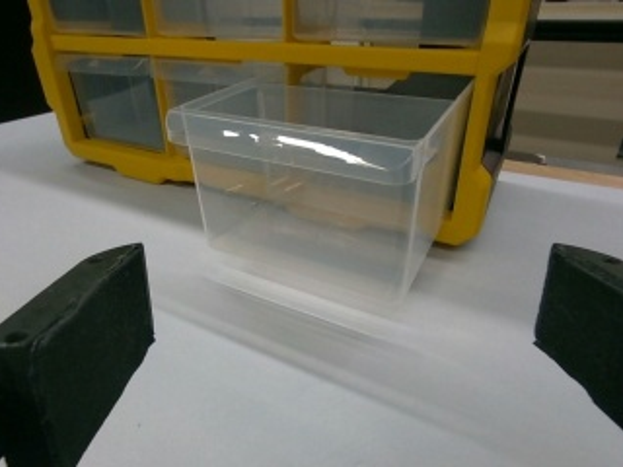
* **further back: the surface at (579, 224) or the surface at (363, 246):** the surface at (579, 224)
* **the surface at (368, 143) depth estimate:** 16.4 cm
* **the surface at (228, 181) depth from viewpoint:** 20.8 cm
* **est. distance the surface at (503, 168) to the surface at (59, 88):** 44.3 cm
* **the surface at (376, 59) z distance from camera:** 24.4 cm
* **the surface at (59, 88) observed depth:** 38.5 cm
